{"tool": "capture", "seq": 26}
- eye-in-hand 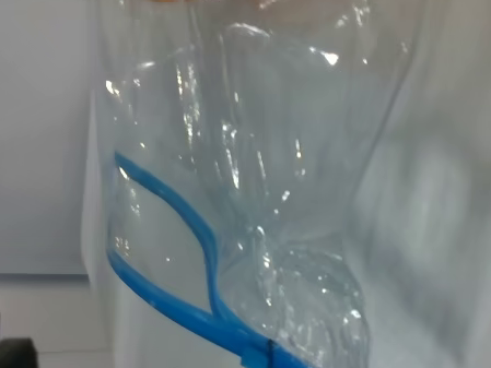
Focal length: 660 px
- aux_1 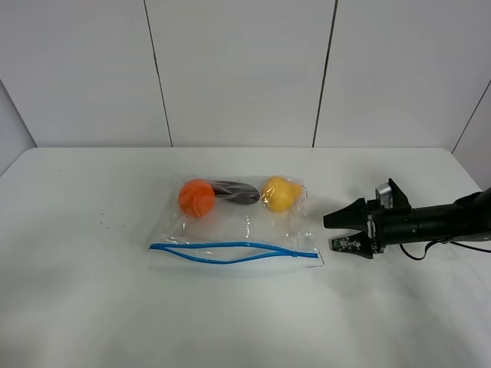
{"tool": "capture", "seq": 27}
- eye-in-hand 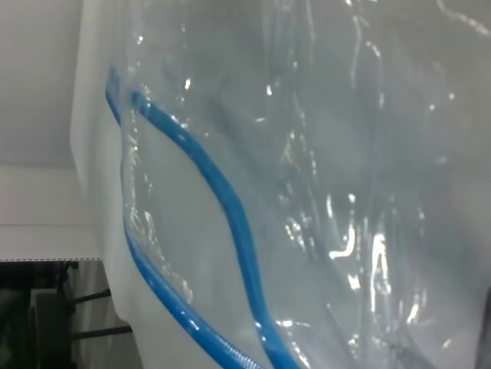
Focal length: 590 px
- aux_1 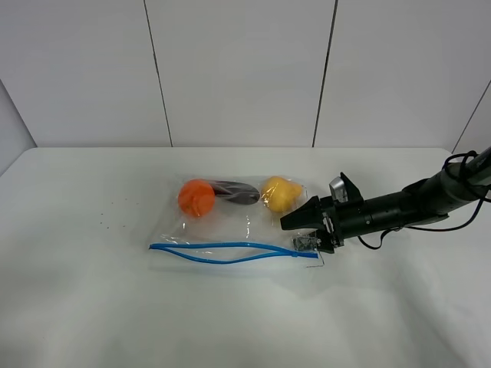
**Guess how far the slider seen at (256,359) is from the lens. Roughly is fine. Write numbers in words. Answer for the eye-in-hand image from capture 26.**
Nineteen centimetres.

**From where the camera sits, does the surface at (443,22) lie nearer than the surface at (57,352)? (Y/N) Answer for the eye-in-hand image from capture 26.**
Y.

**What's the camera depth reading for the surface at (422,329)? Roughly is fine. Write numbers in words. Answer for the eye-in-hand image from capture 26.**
Eighteen centimetres.

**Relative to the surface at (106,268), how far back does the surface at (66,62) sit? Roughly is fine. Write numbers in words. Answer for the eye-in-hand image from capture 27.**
Twenty-nine centimetres.

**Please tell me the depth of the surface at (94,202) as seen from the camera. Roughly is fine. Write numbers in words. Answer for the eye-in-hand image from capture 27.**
Sixty-four centimetres.

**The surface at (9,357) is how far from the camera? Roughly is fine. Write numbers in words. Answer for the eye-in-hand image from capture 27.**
Eleven centimetres.

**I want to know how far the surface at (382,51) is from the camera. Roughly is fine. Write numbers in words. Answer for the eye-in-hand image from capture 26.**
Twenty-one centimetres.

